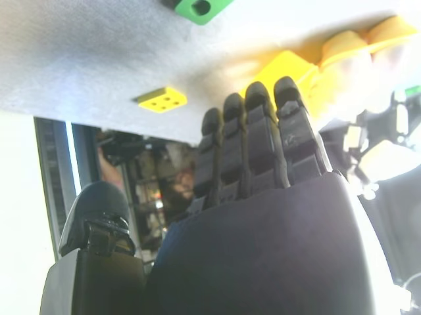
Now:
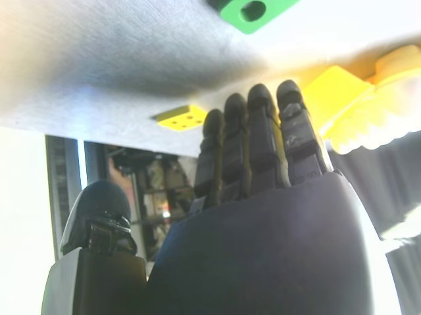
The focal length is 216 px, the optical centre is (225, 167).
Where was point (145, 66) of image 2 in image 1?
[122, 53]
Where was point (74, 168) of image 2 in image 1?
[64, 152]
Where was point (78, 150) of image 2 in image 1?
[67, 133]
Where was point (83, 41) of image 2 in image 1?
[70, 33]
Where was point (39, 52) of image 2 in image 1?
[34, 43]
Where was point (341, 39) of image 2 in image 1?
[285, 27]
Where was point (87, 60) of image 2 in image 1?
[73, 48]
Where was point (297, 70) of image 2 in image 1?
[254, 54]
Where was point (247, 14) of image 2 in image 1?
[196, 9]
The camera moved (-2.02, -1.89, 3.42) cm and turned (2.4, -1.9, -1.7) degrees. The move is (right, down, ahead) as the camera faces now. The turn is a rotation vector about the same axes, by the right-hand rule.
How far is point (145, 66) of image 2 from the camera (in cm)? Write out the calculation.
In image 1: (122, 53)
Lens distortion: small
With the camera's turn undone = (122, 53) rotated by (-2.4, 1.9, 1.7) degrees = (136, 63)
Shift in x = 136 - 145 = -9 px, too small to triangulate
Depth by eye: about 13.8 cm
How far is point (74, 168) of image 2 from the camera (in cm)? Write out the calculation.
In image 1: (64, 152)
Lens distortion: small
With the camera's turn undone = (64, 152) rotated by (-2.4, 1.9, 1.7) degrees = (76, 157)
Shift in y = 157 - 168 = -11 px
Pixels from centre = 157 - 167 = -10 px
Depth = (focal length * move down - pixels from centre * move ahead) / shift = (216 * (-1.89) - (-10) * 3.42) / (-11) = (-408.24 - (-34.2)) / (-11) = -374.04 / (-11) = 34.0 cm
